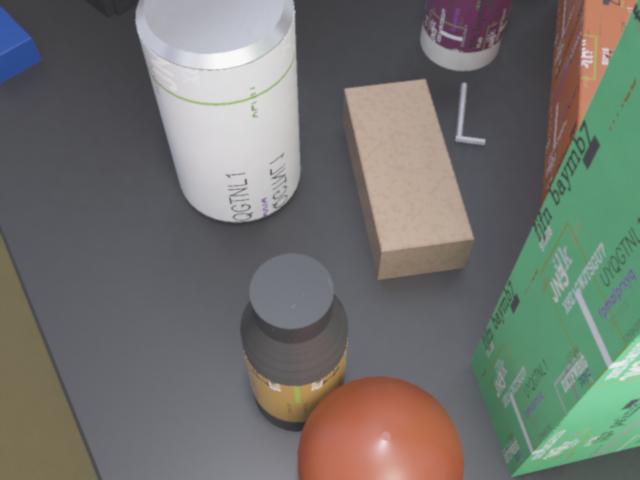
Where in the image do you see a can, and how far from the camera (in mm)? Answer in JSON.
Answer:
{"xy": [227, 100], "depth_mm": 314}

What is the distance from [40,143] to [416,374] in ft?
0.809

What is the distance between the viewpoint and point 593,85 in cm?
35.9

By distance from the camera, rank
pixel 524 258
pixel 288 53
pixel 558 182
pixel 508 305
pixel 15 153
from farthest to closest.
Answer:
1. pixel 15 153
2. pixel 288 53
3. pixel 508 305
4. pixel 524 258
5. pixel 558 182

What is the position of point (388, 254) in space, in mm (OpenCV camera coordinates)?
(33, 7, 361)

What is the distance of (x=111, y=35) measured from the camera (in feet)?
1.547

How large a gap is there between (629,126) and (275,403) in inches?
7.37

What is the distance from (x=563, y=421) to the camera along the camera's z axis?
0.264 m

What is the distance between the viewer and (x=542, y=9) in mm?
483

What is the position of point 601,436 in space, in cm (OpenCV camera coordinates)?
(11.3, 7.9, 30.2)

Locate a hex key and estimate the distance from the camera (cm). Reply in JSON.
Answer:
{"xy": [461, 120], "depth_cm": 43.2}

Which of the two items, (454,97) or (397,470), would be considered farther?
(454,97)

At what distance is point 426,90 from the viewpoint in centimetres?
40.8

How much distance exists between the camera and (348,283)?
0.382 metres

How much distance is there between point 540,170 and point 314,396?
0.644ft

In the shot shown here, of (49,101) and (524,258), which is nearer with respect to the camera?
(524,258)

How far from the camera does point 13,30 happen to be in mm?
447

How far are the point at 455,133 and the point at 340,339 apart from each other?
0.620 ft

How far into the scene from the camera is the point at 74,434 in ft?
4.179
